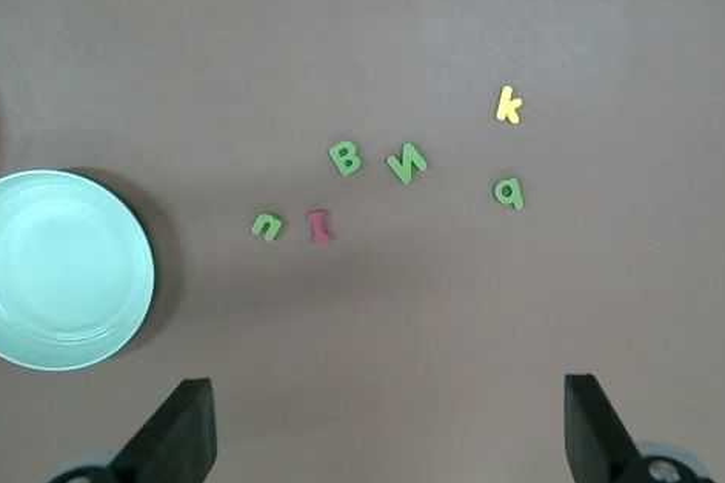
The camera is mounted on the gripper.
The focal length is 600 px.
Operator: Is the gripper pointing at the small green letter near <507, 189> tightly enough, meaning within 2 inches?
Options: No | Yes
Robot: No
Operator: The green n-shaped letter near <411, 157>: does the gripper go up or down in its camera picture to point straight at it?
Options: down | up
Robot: up
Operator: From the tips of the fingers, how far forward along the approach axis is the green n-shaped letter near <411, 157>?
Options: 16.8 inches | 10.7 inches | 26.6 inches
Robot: 16.8 inches
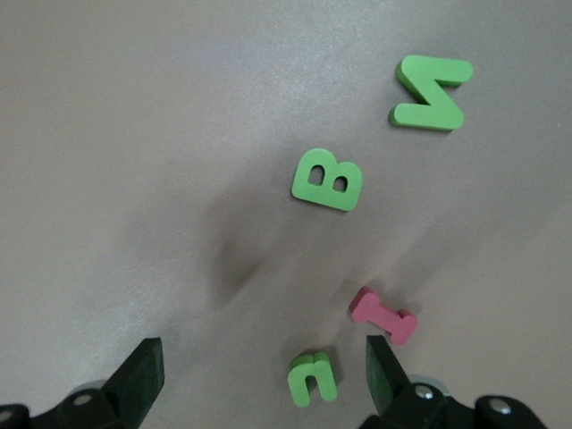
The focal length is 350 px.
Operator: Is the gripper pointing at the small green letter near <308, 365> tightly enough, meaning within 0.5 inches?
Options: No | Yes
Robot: No
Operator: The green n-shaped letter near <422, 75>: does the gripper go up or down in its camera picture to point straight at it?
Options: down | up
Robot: up
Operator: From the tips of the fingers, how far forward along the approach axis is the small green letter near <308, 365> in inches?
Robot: 0.4 inches
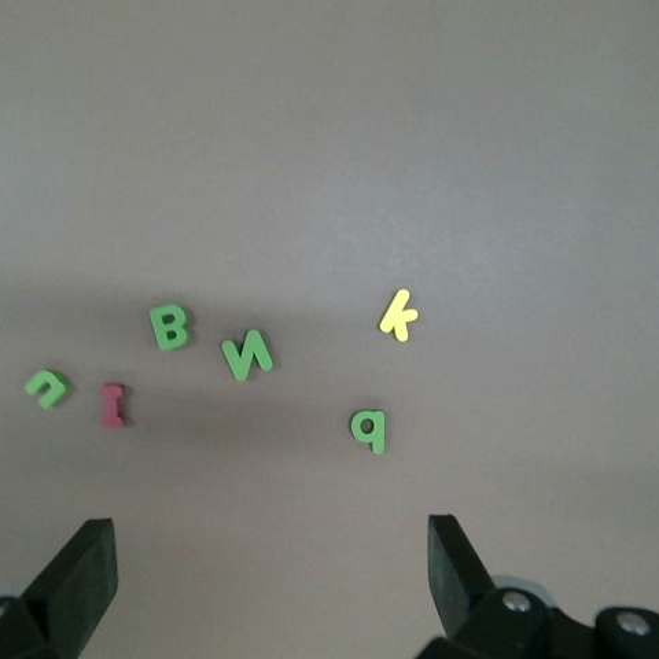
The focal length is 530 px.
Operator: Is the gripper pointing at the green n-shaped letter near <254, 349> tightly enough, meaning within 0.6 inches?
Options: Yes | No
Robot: No
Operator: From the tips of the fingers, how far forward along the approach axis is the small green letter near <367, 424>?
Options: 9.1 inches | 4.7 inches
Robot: 9.1 inches
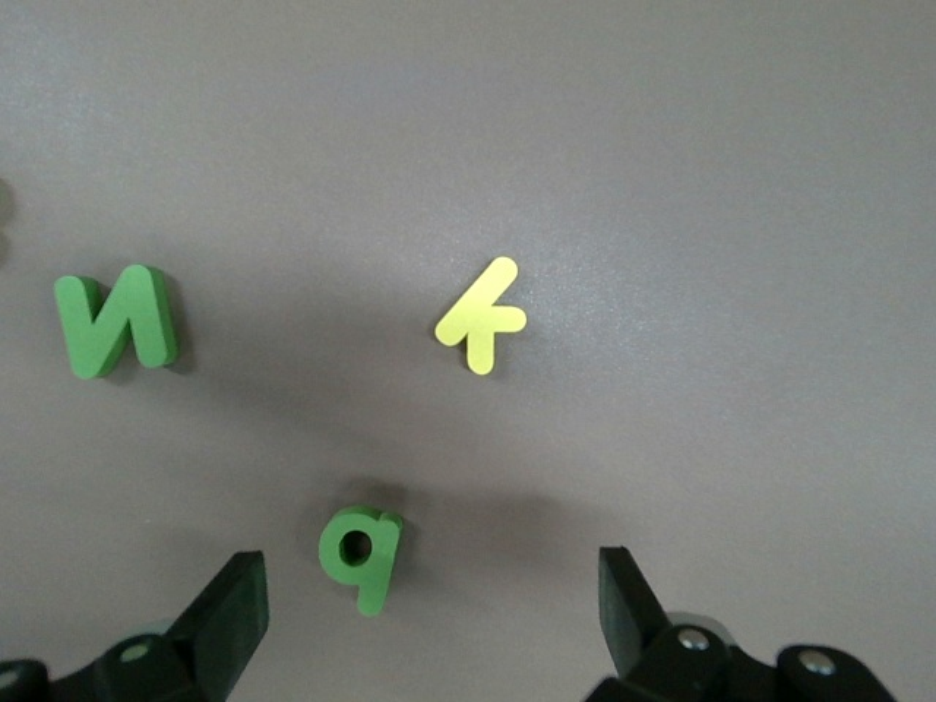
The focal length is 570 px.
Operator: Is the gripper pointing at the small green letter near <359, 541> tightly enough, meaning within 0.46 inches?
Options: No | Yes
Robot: No
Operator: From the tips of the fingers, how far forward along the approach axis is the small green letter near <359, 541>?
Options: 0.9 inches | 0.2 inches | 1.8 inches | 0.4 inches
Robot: 0.9 inches
